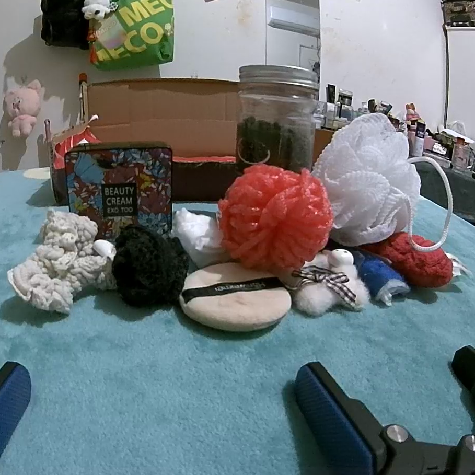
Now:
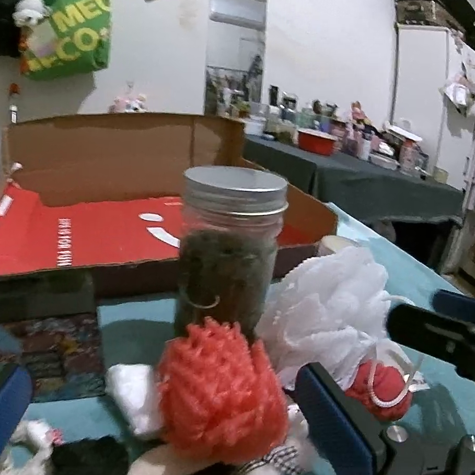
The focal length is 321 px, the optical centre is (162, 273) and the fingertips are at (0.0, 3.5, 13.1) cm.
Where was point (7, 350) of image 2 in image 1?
[90, 181]
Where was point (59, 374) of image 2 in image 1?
[131, 212]
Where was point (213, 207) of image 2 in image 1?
[263, 79]
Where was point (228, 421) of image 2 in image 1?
[278, 210]
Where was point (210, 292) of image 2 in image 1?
[263, 148]
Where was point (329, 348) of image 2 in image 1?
[364, 188]
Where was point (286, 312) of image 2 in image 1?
[325, 161]
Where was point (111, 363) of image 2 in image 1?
[178, 211]
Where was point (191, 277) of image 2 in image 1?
[246, 140]
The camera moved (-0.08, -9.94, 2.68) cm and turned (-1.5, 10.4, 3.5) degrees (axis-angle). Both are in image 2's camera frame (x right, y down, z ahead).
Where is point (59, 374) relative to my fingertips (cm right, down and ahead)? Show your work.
Same point in image 1: (131, 212)
Lens distortion: large, but it mostly cancels out here
Without the rotation = (131, 212) rotated by (1.5, -10.4, -3.5) degrees = (66, 205)
Parallax in y = 205 - 374 = -169 px
Pixels from centre = 205 - 273 = -68 px
Depth = (focal length * move down - pixels from centre * move ahead) / parallax = (321 * (-9.94) - (-68) * 2.68) / (-169) = (-3190.74 - (-182.24)) / (-169) = -3008.5 / (-169) = 17.8 cm
Right of the camera ~ -6.1 cm
Down from the camera ~ 6.0 cm
From the fingertips = (right, down, depth) - fingertips = (-6.1, 6.0, 17.8) - (0.0, 3.5, 13.1) = (-6.1, 2.5, 4.7) cm
Would closing now pinch that exact spot? no
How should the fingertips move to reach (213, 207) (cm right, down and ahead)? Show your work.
Same point in image 1: (263, 79)
Lens distortion: too large to triangulate
Depth ~ 14.8 cm
Right of the camera = (x - centre x) * depth / focal length = (213 - 162) * 14.8 / 321 = 2.4 cm
Down from the camera = (y - centre y) * depth / focal length = (207 - 273) * 14.8 / 321 = -3.0 cm
From the fingertips = (right, down, depth) - fingertips = (2.4, -3.0, 14.8) - (0.0, 3.5, 13.1) = (2.4, -6.5, 1.7) cm
Would closing now pinch that exact spot? no
